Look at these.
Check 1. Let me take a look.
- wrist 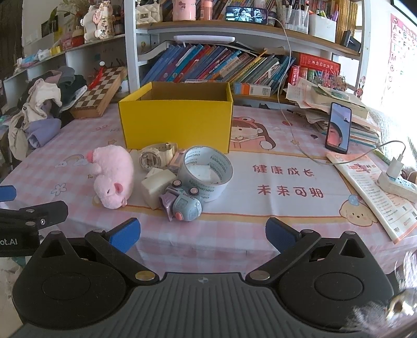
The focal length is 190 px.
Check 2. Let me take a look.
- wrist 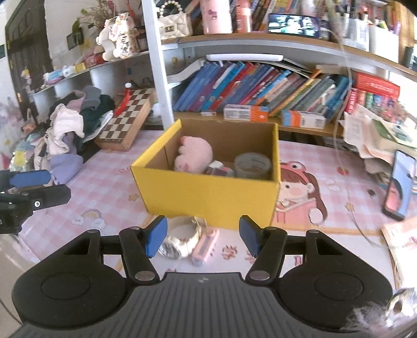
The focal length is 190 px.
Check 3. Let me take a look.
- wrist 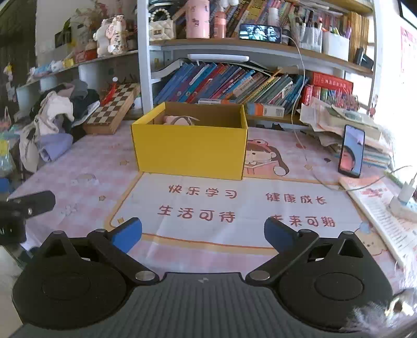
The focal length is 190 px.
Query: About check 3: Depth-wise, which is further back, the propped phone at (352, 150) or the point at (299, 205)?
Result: The propped phone at (352, 150)
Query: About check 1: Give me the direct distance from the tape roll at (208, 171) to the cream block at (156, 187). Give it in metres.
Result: ~0.094 meters
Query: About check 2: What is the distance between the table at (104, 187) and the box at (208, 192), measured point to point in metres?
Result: ~0.320 meters
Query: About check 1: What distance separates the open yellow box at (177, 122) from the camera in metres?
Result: ~0.382 meters
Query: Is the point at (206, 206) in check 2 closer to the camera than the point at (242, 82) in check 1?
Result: Yes
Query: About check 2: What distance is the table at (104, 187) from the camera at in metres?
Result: ~0.466 meters
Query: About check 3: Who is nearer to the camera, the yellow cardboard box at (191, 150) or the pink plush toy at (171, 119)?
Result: The yellow cardboard box
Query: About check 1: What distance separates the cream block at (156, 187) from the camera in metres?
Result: ~0.276 meters
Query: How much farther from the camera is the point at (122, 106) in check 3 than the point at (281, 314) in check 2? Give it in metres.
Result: 0.633 meters
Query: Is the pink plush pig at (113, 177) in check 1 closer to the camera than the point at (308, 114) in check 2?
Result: Yes
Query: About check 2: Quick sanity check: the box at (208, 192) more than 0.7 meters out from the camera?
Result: No
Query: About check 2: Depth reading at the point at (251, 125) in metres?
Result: ~0.420 meters
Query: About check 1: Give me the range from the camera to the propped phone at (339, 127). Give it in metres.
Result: ~0.456 meters
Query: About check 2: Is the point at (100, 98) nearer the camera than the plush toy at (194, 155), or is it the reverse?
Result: The plush toy at (194, 155)
